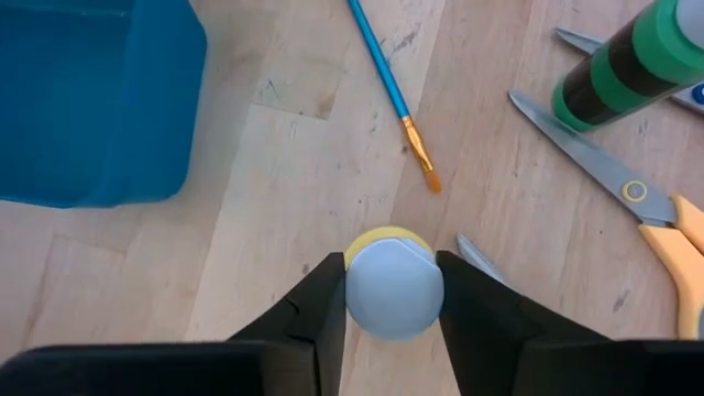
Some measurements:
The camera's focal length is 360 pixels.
**Question:** how do i move the hand so it points straight at the brush at pixel <391, 92>, left/right and up/down
I need it in inches. Tell me briefly.
**Answer:** About 0.4 inches to the right and 1.8 inches up.

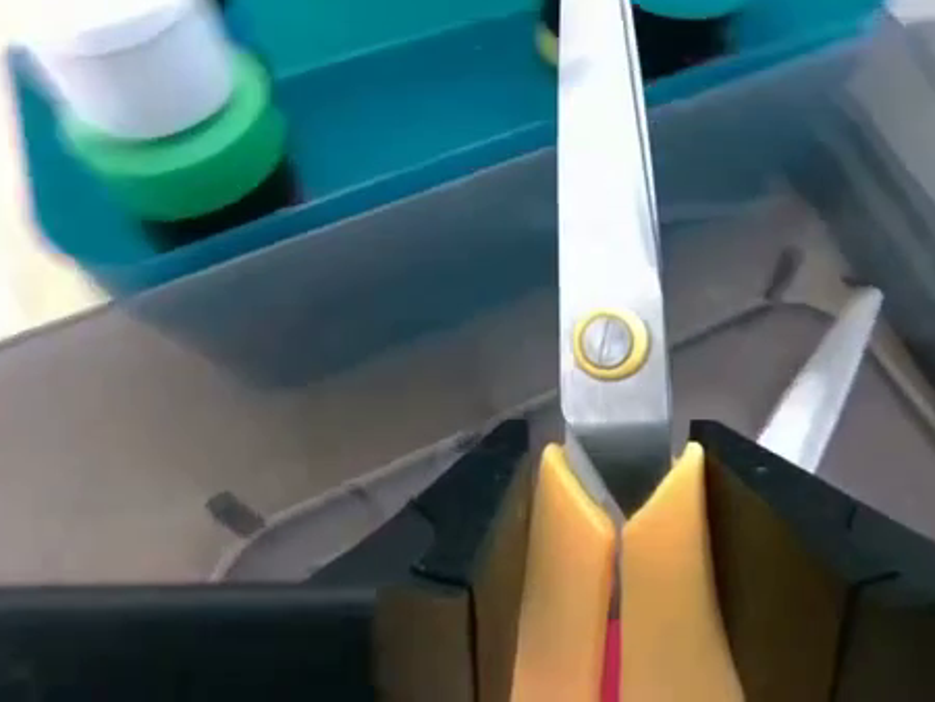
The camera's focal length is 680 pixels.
**Question:** how do i move the hand so it points straight at the blue bin at pixel <437, 123>, left/right and up/down
I need it in inches. Tell me briefly.
**Answer:** About 1.7 inches to the left and 1.7 inches up.

